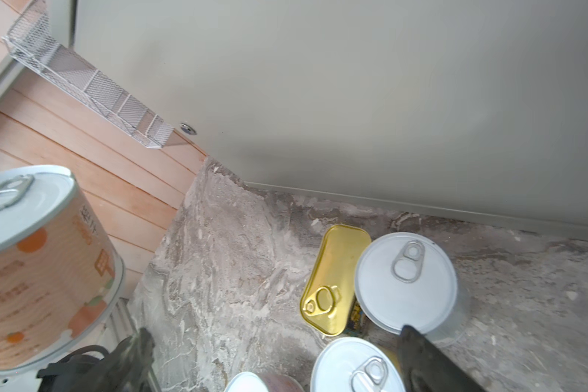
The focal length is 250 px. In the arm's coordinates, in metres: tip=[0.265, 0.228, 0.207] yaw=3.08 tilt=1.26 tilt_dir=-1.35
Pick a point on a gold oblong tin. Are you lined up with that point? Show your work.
Gold oblong tin: pixel (327, 298)
Where the gripper would land if lowered straight down: (393, 374)
Offset right in the picture ≈ -0.048 m
Offset up in the picture ≈ 0.063 m
Picture right, in the arm's axes = (cos(yaw), sin(yaw)) = (cos(3.08), sin(3.08)) = (-0.998, 0.062)
Picture up, in the arm's axes = (-sin(yaw), cos(yaw)) = (-0.062, -0.998)
Move = offset right × picture right + offset up × picture up = -0.048 × (-0.998, 0.062) + 0.063 × (-0.062, -0.998) = (0.044, -0.066) m
New position = tip + move = (0.265, 0.228) + (0.044, -0.066) = (0.309, 0.162) m
Length of the move = √(0.044² + (-0.066)²) = 0.079 m
Lined up (within 0.02 m)? 0.079 ≥ 0.02, so no
